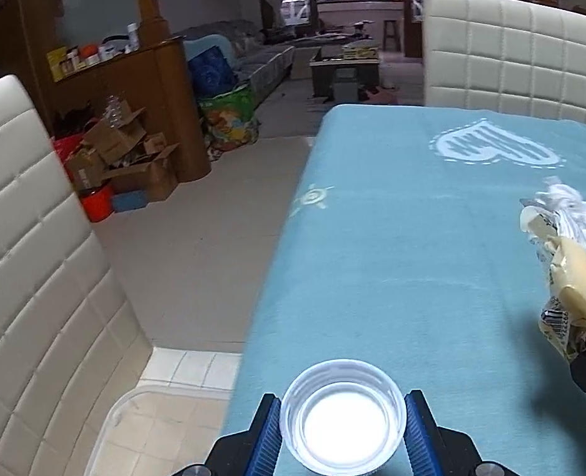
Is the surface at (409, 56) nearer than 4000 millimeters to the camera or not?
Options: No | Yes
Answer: No
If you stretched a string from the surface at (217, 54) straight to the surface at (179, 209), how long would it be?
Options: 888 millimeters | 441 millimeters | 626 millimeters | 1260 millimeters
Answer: 1260 millimeters
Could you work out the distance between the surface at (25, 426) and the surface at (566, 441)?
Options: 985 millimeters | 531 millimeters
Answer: 531 millimeters
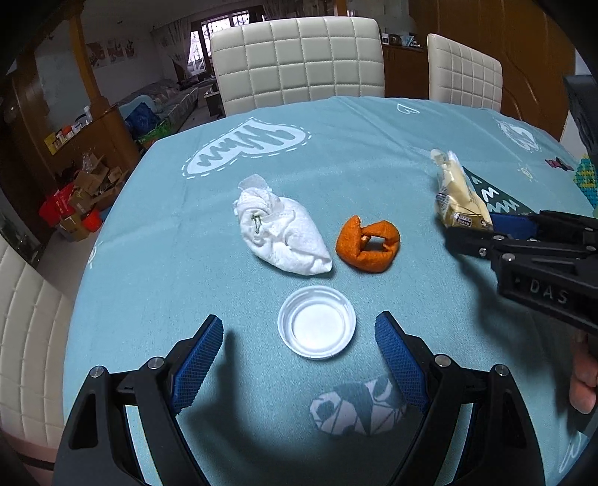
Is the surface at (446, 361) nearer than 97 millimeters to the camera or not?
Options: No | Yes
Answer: Yes
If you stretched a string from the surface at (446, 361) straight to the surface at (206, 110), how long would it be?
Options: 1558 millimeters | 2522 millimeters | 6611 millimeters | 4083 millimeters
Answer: 4083 millimeters
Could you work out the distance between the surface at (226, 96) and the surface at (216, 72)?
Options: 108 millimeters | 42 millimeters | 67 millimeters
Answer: 67 millimeters
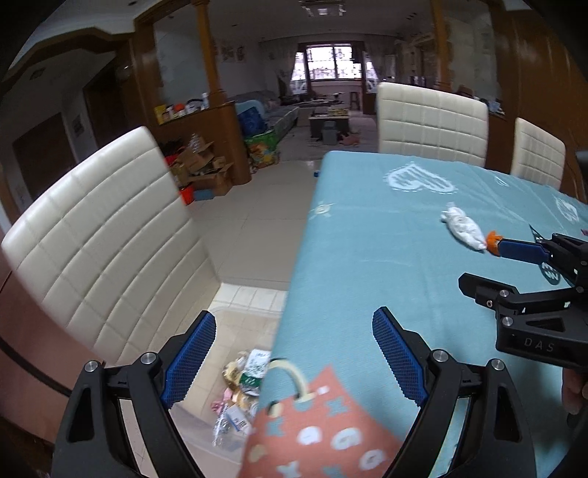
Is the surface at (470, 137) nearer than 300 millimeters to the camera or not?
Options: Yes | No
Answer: No
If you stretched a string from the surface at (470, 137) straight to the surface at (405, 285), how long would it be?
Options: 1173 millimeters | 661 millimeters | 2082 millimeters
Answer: 661 millimeters
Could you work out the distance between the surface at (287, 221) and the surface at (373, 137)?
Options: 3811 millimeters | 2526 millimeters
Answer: 2526 millimeters
